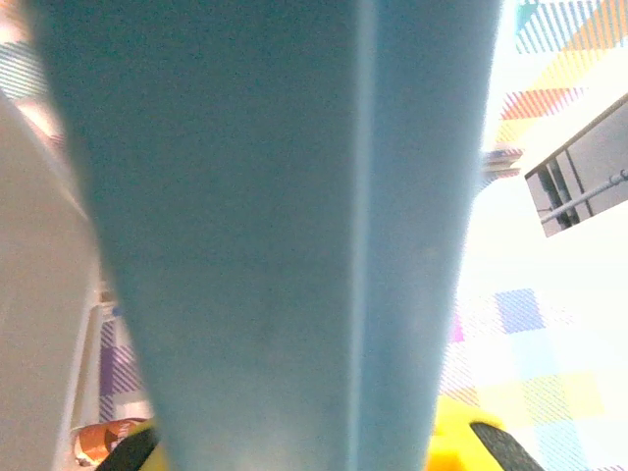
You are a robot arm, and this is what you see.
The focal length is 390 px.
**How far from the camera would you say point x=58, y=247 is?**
around 29.8 cm

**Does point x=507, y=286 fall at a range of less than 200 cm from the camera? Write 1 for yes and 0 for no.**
1

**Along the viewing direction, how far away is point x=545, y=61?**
around 58.8 cm

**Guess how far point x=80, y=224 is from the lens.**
around 30.0 cm

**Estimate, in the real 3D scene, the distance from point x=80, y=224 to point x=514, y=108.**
around 72.5 cm

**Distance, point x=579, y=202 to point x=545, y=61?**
around 236.7 cm

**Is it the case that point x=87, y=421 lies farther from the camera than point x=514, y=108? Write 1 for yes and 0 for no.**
0

